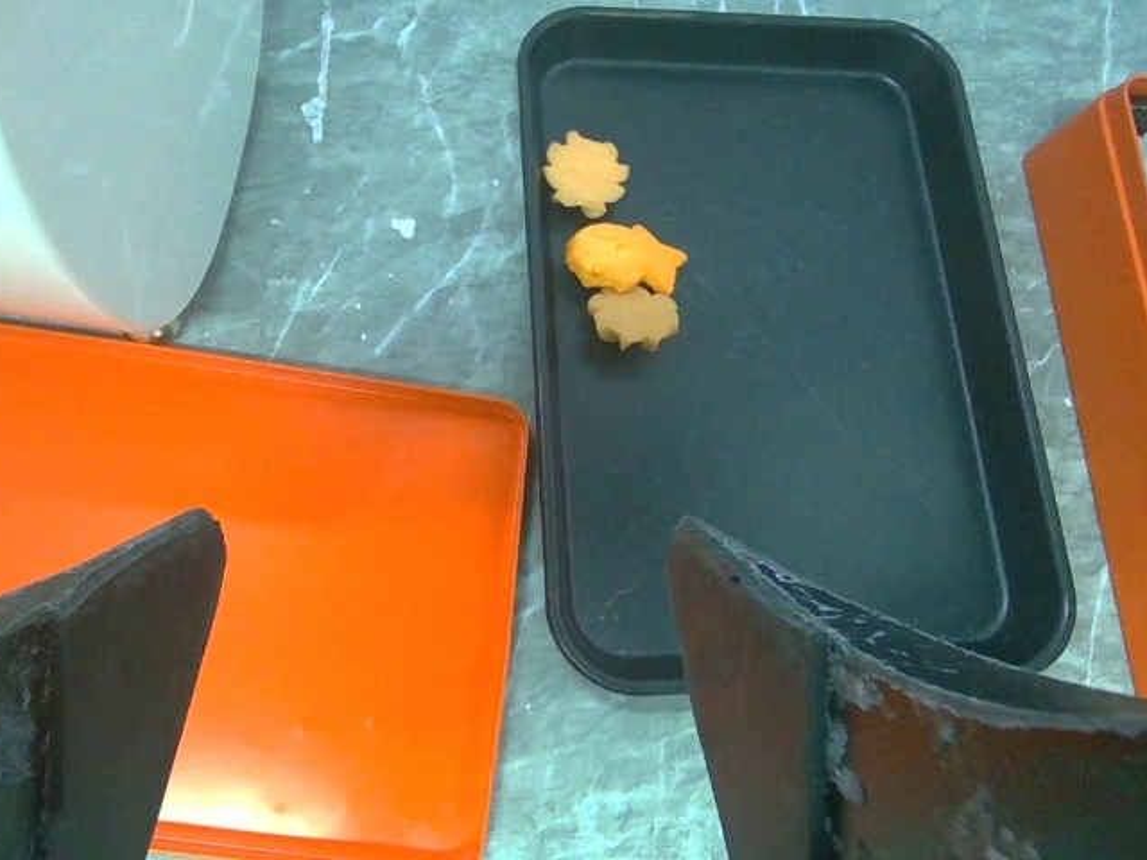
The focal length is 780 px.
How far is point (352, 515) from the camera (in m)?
0.347
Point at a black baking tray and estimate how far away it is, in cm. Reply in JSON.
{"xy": [819, 421], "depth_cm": 38.0}
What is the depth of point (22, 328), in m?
0.352
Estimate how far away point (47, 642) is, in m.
0.089
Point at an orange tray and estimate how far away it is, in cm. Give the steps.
Location: (1142, 412)
Edge pixels: (1129, 81), (1129, 662)
Apparent size = 662 - 81 = 581 px
True size ≈ 28.5 cm
Distance = focal length × true size / apparent size = 780 × 28.5 / 581 = 38.3 cm
